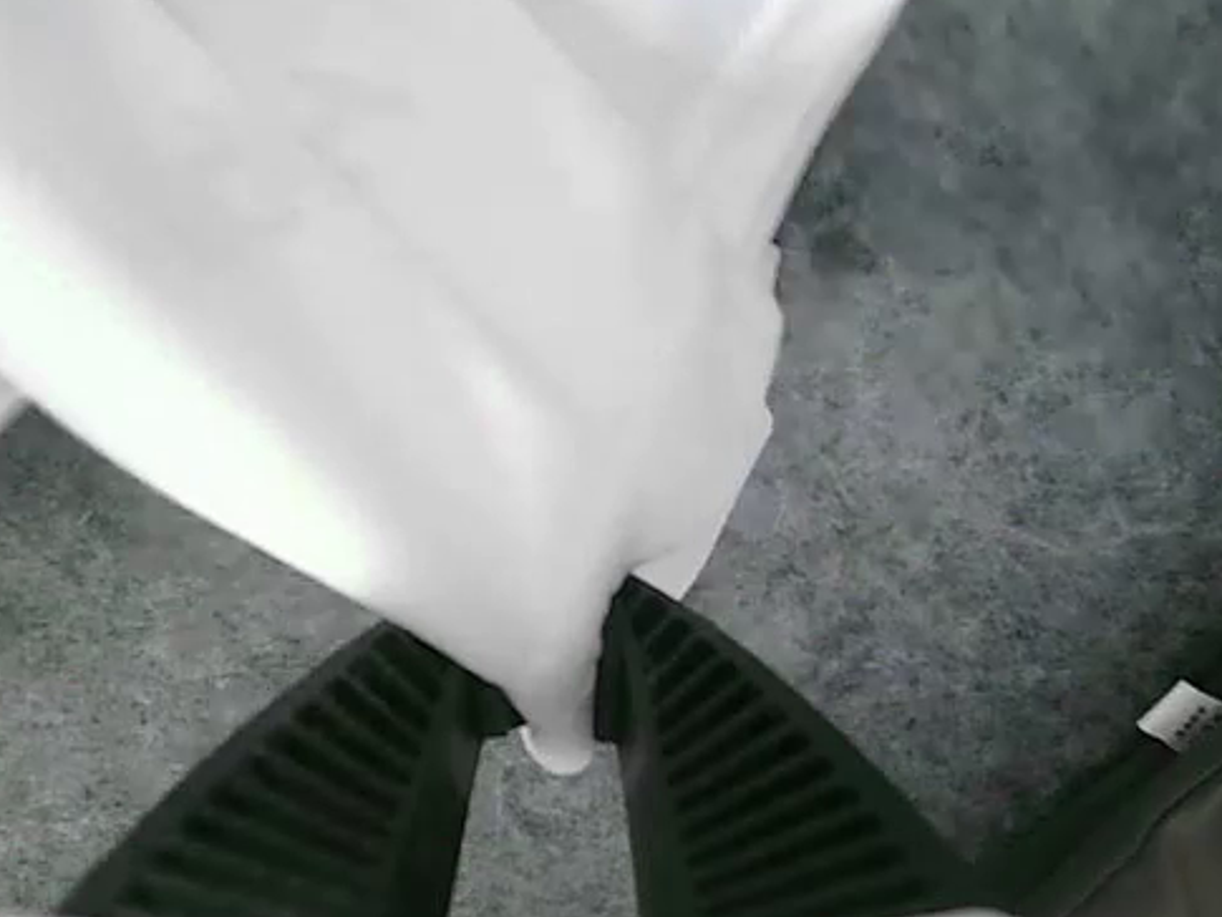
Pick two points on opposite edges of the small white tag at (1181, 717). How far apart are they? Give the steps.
Actual size ≈ 1.3 cm
Opposite edges: (1159, 740), (1208, 692)
Size in the image = √((1208 − 1159)² + (740 − 692)²) = 69 px
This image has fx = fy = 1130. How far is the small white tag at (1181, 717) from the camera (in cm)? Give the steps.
Distance from the camera = focal length × actual size ÷ size in the image = 1130 × 1.3 ÷ 69 = 21.3 cm
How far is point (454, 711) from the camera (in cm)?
10.6
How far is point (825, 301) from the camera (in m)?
0.20
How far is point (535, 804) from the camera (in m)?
0.24
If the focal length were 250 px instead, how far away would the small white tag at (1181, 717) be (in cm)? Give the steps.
Distance from the camera = focal length × actual size ÷ size in the image = 250 × 1.3 ÷ 69 = 4.7 cm
